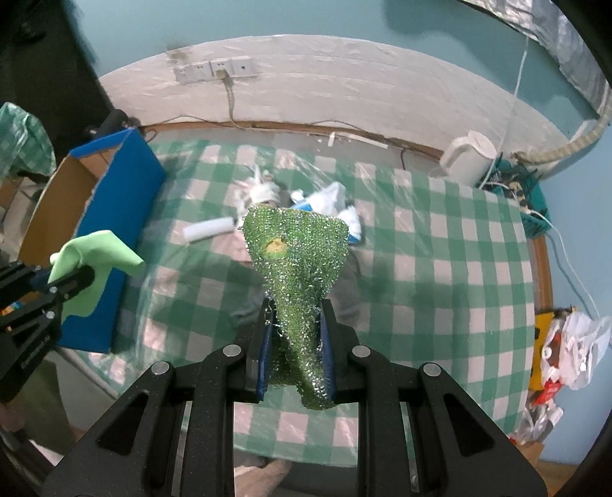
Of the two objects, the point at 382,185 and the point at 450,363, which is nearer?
the point at 450,363

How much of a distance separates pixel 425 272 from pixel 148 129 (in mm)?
1327

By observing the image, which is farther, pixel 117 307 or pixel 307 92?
pixel 307 92

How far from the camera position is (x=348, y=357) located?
0.074m

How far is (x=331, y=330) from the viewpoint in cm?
8.9

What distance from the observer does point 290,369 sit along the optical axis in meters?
0.096

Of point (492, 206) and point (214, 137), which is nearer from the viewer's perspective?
point (492, 206)

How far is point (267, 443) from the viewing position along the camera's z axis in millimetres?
190

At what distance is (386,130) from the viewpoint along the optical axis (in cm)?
77.4

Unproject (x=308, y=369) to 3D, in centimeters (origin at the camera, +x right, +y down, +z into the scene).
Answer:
(0.5, 5.0, 8.8)

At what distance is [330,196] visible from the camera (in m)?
0.264

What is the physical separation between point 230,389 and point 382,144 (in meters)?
0.959

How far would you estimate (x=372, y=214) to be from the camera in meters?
0.310

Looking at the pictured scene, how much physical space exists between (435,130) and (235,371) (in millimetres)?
959

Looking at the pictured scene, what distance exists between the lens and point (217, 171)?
0.329 meters

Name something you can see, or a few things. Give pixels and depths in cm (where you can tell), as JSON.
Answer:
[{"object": "glittery green mesh scrubber", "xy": [298, 248]}, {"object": "white kettle", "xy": [470, 156], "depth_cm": 55.1}]

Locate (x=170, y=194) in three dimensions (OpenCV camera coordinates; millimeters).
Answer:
(-192, -82, 319)

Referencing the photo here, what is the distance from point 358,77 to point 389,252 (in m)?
0.643
